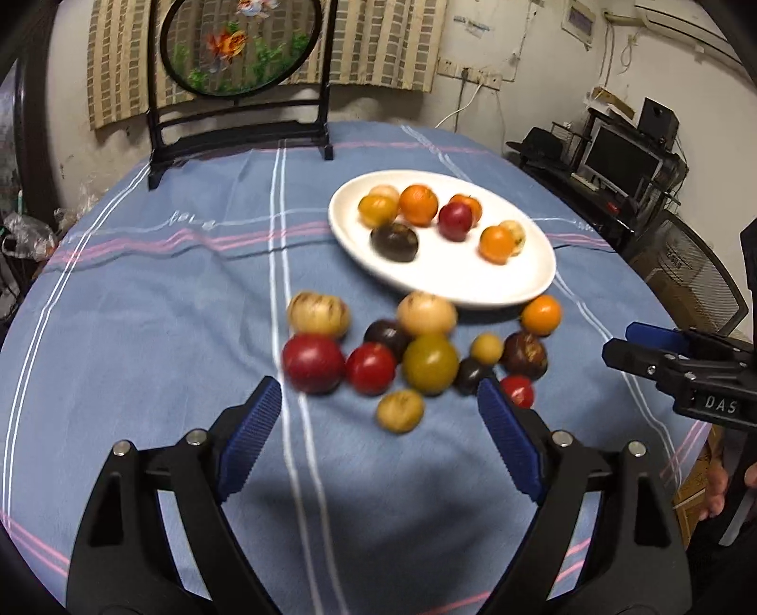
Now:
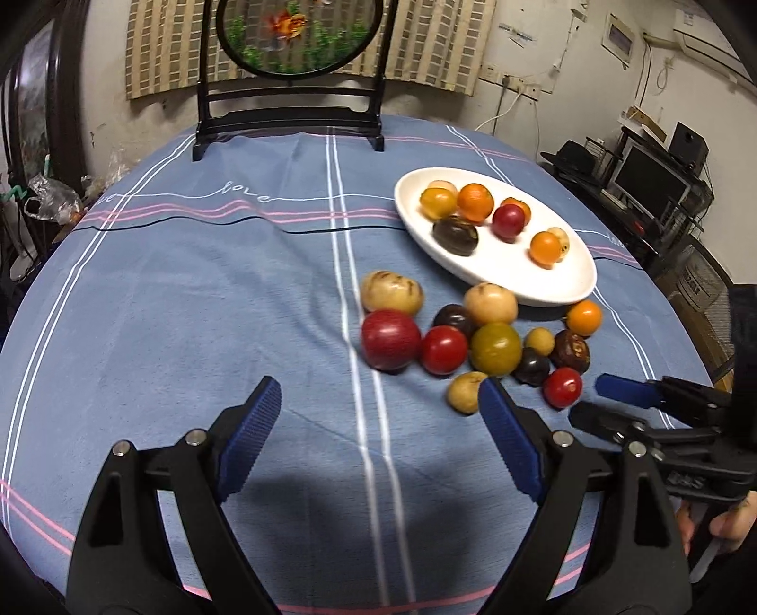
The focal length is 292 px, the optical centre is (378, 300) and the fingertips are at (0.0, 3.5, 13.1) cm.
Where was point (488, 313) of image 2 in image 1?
[419, 325]
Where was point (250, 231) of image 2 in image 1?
[192, 261]
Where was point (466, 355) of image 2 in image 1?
[397, 372]
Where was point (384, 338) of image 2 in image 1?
[303, 363]
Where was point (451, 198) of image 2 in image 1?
[389, 204]
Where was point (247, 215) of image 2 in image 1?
[189, 245]
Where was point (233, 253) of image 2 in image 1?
[177, 286]
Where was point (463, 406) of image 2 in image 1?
[394, 425]
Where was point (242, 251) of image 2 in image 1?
[184, 282]
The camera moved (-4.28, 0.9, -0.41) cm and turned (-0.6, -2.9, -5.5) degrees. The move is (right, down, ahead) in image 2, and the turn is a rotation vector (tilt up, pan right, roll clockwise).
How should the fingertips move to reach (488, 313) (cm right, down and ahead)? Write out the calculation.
Match in image 1: (419, 325)
Lens distortion: too large to triangulate
Estimated depth ≈ 20.0 cm
Right of the camera ≈ 8.0 cm
Down from the camera ≈ 0.9 cm
From the fingertips = (right, down, depth) − fingertips = (8.0, 0.9, 20.0) − (0.0, 3.5, 13.1) = (8.0, -2.6, 6.9) cm
Is that point where the fingertips would close? no
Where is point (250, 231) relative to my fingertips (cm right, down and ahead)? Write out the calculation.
Match in image 1: (192, 261)
Lens distortion: too large to triangulate
Estimated depth ≈ 25.1 cm
Right of the camera ≈ -12.0 cm
Down from the camera ≈ -6.5 cm
From the fingertips = (right, down, depth) − fingertips = (-12.0, -6.5, 25.1) − (0.0, 3.5, 13.1) = (-12.0, -10.0, 12.0) cm
Is that point where the fingertips would close? no
